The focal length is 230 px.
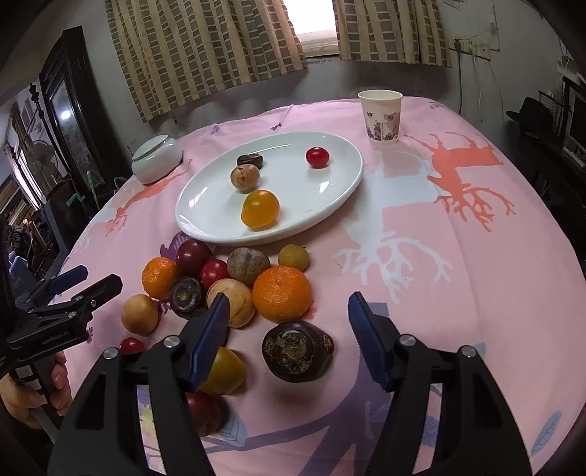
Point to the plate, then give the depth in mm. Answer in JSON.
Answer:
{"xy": [190, 219], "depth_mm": 270}

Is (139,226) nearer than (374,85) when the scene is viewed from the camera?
Yes

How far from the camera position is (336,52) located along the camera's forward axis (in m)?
0.70

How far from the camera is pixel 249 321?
0.18 meters

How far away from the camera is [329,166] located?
0.992ft

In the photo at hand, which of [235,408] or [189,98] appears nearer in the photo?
[235,408]

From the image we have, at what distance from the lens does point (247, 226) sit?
9.92 inches

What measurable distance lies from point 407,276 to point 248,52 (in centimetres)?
96.4

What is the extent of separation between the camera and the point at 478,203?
0.18m

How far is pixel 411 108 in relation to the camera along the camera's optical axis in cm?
39.7

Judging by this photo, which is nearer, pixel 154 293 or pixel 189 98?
pixel 154 293

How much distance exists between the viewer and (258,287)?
166 mm

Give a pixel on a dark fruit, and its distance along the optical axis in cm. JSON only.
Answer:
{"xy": [297, 350], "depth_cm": 13.3}

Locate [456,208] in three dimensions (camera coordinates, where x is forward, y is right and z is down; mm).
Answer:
(192, 179, -33)

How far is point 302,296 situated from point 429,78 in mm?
1096

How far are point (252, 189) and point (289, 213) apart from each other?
0.09 m

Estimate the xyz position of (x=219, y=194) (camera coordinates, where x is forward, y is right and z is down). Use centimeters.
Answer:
(32.1, -10.5, -6.6)

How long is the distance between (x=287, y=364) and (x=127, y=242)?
341 mm

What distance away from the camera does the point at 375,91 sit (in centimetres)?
30.1
